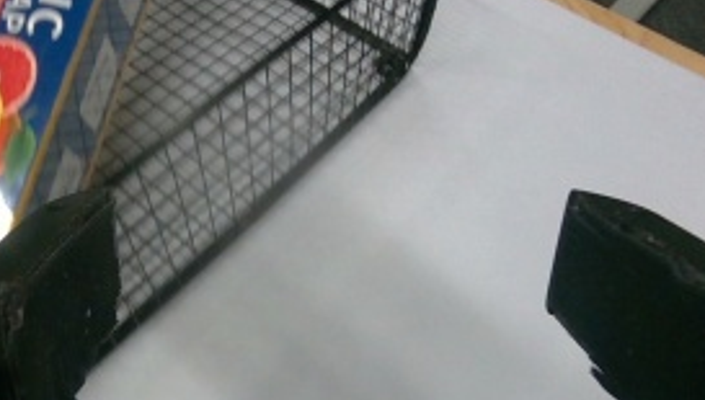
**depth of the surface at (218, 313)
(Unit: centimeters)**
roughly 25.7 centimeters

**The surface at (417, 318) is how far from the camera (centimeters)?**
roughly 27.0 centimeters

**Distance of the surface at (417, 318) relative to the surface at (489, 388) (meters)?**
roughly 0.042 meters

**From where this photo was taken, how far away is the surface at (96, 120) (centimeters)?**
roughly 21.9 centimeters

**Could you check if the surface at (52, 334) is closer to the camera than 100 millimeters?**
yes

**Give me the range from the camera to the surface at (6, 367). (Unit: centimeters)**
roughly 5.7 centimeters

